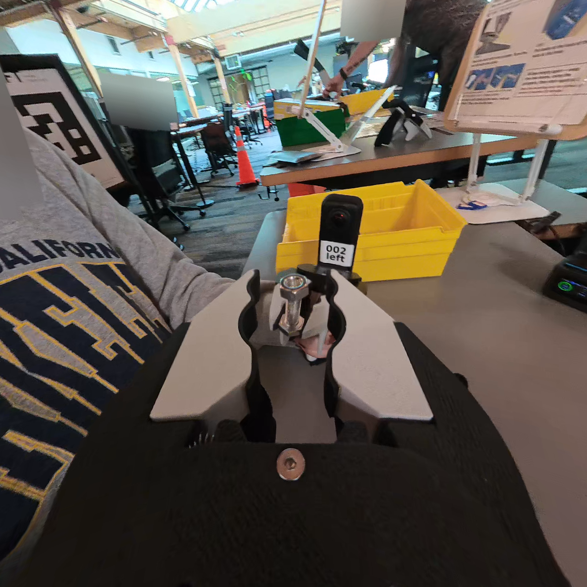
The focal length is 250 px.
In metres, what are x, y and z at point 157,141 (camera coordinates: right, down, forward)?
(-1.248, -1.397, 2.257)

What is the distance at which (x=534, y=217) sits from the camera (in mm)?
513

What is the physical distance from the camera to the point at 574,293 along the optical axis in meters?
0.325

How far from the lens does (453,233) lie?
364mm

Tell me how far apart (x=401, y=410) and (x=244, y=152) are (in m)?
3.890

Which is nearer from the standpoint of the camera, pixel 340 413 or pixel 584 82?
pixel 340 413

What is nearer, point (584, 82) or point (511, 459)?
point (511, 459)

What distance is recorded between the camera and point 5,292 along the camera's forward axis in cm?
22.1

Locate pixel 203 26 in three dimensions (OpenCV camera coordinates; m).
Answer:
(-1.814, -5.380, 4.962)

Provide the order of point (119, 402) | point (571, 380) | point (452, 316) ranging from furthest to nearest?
point (452, 316)
point (571, 380)
point (119, 402)

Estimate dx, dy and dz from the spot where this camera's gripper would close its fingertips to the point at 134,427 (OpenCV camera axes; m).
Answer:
(-0.039, 0.046, -0.093)

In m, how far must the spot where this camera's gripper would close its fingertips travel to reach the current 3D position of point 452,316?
0.312

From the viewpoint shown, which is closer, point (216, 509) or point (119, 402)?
point (216, 509)

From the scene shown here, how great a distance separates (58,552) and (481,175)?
110.1 cm

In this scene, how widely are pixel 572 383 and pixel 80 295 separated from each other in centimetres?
54.0

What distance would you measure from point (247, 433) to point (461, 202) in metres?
0.697

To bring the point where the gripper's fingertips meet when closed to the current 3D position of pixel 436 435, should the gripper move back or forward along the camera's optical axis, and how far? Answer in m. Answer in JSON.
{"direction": "back", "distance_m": 0.095}

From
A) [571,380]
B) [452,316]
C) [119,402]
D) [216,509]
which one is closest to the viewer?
[216,509]

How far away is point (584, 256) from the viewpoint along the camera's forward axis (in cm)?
33.1

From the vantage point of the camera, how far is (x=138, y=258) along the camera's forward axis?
366mm

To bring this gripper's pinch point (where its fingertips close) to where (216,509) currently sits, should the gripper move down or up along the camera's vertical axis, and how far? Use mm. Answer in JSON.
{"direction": "down", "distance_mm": 52}

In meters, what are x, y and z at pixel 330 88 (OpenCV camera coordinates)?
(0.259, -1.420, 1.706)

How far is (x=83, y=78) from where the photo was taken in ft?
15.710

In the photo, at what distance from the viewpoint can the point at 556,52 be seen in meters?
0.415

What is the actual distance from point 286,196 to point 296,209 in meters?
2.584

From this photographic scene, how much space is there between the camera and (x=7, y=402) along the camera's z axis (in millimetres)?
195

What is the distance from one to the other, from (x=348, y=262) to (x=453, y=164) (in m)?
0.640
